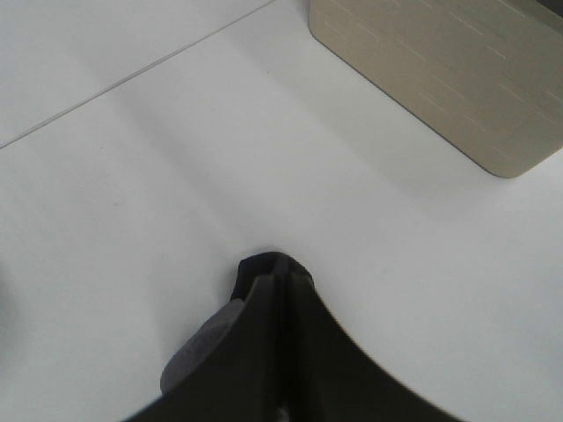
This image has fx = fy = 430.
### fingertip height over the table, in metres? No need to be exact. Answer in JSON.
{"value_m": 0.28}

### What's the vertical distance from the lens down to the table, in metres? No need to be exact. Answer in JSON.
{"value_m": 0.41}

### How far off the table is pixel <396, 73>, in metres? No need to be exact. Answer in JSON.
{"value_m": 0.04}

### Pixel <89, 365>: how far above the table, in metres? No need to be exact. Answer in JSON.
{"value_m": 0.00}

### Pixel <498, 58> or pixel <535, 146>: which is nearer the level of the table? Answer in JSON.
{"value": "pixel <535, 146>"}

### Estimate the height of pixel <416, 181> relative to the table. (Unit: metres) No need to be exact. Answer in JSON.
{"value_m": 0.00}

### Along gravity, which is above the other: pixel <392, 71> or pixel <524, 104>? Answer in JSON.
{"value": "pixel <524, 104>"}

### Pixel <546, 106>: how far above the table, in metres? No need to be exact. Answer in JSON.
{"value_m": 0.12}

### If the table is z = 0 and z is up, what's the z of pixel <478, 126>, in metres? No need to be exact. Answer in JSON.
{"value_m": 0.05}

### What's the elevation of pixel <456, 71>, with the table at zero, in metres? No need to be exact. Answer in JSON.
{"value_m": 0.09}

